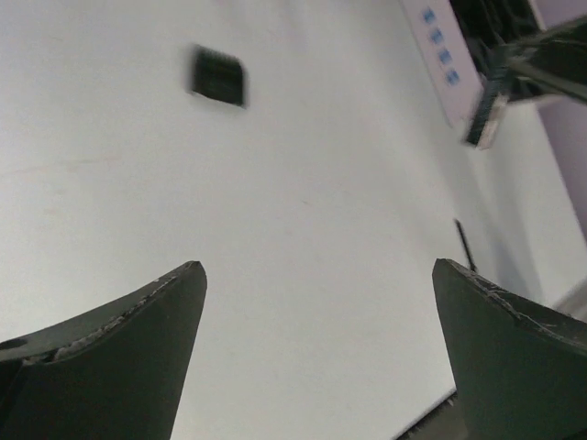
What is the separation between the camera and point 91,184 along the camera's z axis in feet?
0.956

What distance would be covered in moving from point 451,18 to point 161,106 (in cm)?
37.8

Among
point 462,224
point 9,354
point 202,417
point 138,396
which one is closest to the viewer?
point 9,354

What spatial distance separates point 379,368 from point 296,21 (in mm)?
374

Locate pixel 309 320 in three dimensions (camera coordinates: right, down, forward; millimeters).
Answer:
(15, 90, 354)

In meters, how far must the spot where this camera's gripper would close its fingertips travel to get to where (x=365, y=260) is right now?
0.263

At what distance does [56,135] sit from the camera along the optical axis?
28.7 cm

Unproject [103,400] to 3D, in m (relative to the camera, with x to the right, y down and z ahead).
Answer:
(-0.039, 0.037, 0.083)

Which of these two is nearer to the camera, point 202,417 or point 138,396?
point 138,396

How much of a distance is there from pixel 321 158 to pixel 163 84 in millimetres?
160

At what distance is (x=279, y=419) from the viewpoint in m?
0.319

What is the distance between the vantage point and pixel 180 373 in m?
0.125

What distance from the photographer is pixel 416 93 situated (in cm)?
51.1

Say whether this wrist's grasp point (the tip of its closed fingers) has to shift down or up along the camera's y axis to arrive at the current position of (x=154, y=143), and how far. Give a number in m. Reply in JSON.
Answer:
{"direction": "up", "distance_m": 0.080}

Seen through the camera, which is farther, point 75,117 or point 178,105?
point 178,105

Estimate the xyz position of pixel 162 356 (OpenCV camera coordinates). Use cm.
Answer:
(-3.6, 3.7, 11.1)

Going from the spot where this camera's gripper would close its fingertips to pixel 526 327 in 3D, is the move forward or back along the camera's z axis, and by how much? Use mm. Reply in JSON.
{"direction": "back", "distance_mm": 70}

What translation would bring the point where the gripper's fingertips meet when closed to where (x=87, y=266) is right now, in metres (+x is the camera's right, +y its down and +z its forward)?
(-0.149, 0.012, 0.130)

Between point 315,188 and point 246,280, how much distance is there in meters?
0.118

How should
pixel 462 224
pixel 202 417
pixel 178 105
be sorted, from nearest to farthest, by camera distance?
pixel 202 417
pixel 178 105
pixel 462 224

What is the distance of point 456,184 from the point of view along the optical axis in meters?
0.510

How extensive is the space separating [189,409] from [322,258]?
16.8cm

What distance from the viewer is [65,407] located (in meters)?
0.071

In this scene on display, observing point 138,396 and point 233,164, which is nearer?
point 138,396

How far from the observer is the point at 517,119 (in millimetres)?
640

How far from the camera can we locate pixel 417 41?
1.755 feet

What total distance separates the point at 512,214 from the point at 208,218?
1.505ft
